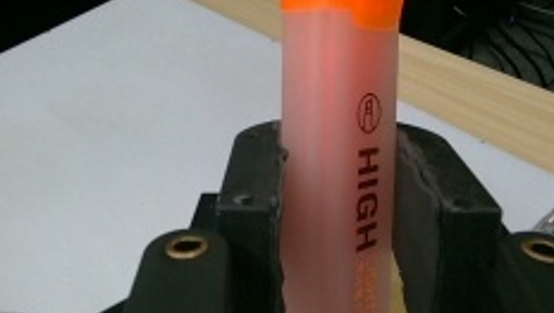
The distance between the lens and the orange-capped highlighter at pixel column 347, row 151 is nine centimetres.
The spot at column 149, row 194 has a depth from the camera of thirty-three centimetres.
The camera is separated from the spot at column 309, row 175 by nine centimetres.
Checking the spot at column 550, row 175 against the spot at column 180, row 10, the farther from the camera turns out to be the spot at column 180, row 10.
